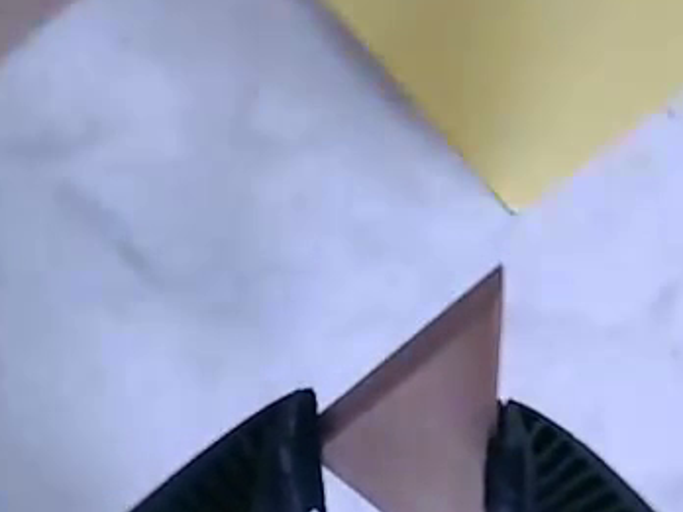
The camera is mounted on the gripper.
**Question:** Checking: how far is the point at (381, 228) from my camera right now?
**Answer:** 16.1 cm

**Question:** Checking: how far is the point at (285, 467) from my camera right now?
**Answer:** 11.2 cm

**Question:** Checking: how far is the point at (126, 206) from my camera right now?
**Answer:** 16.6 cm

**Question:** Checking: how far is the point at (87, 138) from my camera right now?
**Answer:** 16.1 cm

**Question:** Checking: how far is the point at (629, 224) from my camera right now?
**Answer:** 15.5 cm

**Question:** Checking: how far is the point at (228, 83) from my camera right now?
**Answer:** 15.3 cm

